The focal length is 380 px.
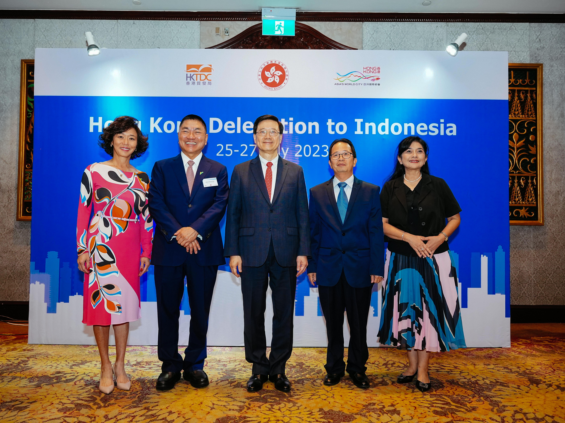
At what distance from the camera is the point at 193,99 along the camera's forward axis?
3719 mm

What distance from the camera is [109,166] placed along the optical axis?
8.53 feet

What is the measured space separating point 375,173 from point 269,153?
4.82 ft

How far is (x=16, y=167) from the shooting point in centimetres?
471

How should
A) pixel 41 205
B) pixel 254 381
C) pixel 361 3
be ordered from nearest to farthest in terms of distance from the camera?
1. pixel 254 381
2. pixel 41 205
3. pixel 361 3

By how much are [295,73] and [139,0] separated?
2.30 m

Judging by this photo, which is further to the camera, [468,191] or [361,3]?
[361,3]

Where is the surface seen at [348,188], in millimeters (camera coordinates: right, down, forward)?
(477, -167, 2733)

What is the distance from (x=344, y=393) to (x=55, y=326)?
111 inches

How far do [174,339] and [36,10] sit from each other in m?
4.62

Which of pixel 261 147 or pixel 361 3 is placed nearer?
pixel 261 147

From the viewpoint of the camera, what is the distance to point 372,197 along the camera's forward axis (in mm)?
2674

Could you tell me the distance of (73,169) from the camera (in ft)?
12.1

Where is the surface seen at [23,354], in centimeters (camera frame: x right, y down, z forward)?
(-231, 127, 338)

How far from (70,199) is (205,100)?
1.62 m

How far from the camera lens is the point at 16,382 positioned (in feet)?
8.97

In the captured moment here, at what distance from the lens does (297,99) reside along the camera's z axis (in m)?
3.73

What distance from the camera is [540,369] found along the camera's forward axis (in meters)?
3.08

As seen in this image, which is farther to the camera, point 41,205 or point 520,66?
point 520,66

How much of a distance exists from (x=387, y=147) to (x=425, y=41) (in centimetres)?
200

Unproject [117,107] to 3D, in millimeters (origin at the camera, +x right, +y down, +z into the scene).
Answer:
(-1602, -1017, 3693)

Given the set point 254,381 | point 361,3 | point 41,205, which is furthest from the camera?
point 361,3

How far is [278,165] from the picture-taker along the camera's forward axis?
269 cm
